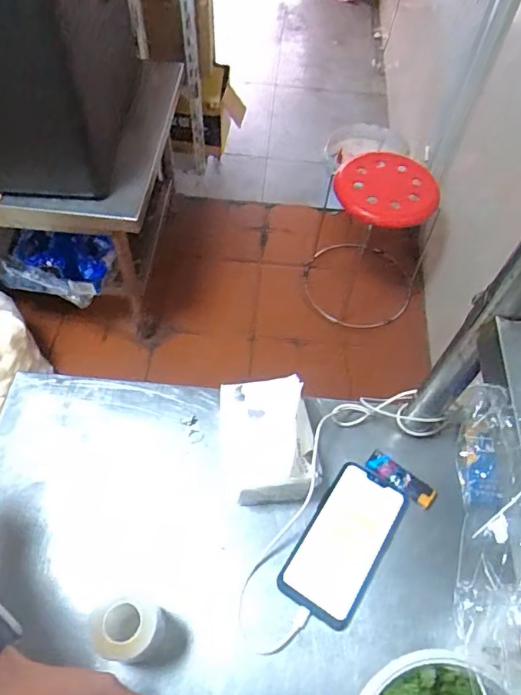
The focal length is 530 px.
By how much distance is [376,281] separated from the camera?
1872mm

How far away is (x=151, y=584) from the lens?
0.53 meters

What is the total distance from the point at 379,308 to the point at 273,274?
39.0cm

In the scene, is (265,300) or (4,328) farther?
(265,300)

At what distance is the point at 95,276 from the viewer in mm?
1429

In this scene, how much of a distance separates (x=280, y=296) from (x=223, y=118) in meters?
0.82

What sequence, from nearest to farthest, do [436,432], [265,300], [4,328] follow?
[436,432] → [4,328] → [265,300]

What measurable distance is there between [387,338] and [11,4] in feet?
4.28

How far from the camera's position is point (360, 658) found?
490mm

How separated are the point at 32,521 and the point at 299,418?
0.30 m

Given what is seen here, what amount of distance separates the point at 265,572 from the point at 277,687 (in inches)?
3.87

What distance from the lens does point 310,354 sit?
1.67 metres

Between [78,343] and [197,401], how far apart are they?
1182mm

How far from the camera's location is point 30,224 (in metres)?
1.21

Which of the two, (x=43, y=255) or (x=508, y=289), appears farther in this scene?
(x=43, y=255)

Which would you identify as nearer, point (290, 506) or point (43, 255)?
point (290, 506)

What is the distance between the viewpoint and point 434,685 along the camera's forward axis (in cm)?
45.2

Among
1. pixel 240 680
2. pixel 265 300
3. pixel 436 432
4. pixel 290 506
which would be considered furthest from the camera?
pixel 265 300

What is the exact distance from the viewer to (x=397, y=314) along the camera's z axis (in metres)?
1.76

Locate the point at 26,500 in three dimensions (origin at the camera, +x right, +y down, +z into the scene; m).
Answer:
(-0.252, 0.165, 0.566)

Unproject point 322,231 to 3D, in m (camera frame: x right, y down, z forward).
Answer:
(0.232, -0.433, 1.972)

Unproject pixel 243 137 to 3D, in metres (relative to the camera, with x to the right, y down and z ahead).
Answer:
(-0.085, -1.080, 2.705)

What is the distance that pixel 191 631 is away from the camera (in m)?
0.50
